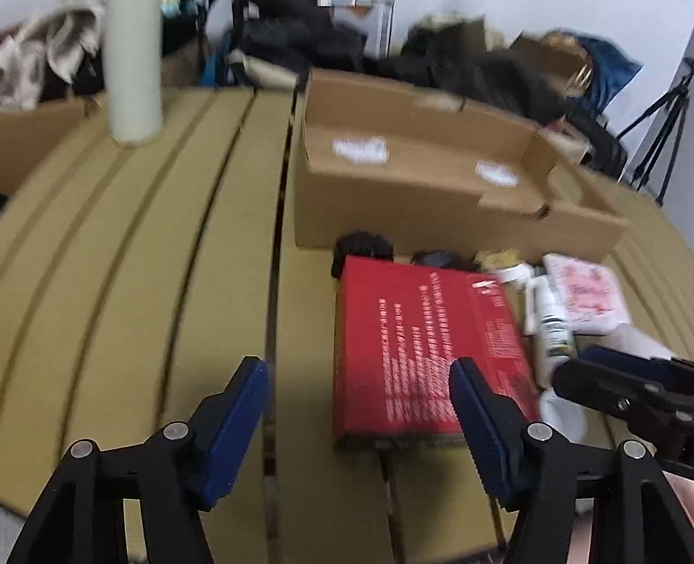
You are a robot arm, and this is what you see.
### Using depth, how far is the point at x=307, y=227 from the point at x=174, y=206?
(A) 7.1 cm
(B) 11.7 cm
(B)

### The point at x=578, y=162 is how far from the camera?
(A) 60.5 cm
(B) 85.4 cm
(A)

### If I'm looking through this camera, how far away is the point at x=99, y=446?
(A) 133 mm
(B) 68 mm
(A)

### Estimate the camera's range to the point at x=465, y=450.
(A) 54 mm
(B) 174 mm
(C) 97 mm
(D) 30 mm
(B)

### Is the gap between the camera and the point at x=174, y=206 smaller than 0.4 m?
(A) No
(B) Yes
(B)

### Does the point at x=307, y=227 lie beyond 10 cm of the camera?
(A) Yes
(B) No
(A)

